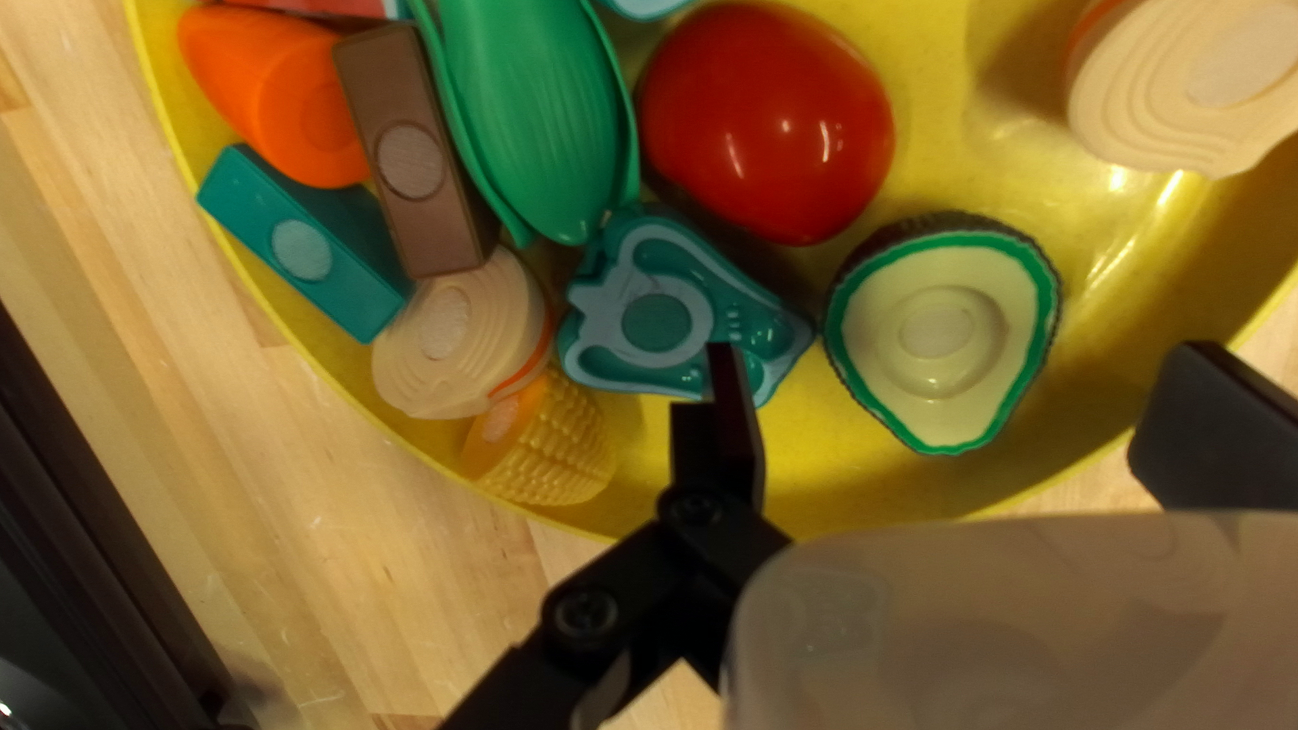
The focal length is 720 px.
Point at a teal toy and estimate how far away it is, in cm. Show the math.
Location: (656, 323)
Edge pixels: (628, 392), (726, 260)
Apparent span = √((726 − 628)² + (392 − 260)²) = 164 px
Physical span ≈ 4.1 cm
Depth = focal length × physical span / apparent span = 720 × 4.1 / 164 = 18.0 cm
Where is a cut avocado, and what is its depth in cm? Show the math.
Location: (938, 332)
Edge pixels: (877, 416), (1002, 224)
Apparent span = √((1002 − 877)² + (416 − 224)²) = 229 px
Physical span ≈ 5.2 cm
Depth = focal length × physical span / apparent span = 720 × 5.2 / 229 = 16.3 cm
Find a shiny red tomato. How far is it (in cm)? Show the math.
Location: (764, 123)
Edge pixels: (660, 45), (877, 190)
Apparent span = √((877 − 660)² + (190 − 45)²) = 261 px
Physical span ≈ 5.5 cm
Depth = focal length × physical span / apparent span = 720 × 5.5 / 261 = 15.2 cm
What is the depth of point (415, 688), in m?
0.303
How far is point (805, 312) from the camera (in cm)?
17.6
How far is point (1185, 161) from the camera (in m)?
0.138
